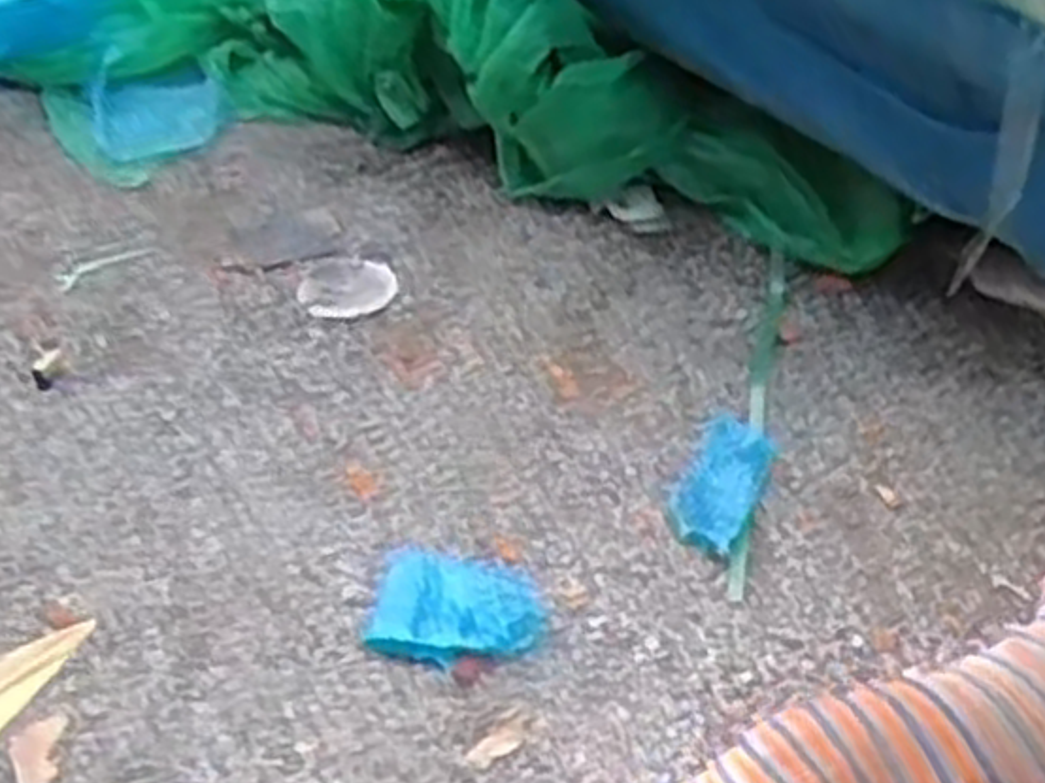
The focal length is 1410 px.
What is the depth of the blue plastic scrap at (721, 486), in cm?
149.8
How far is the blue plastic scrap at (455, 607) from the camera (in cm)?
133.7
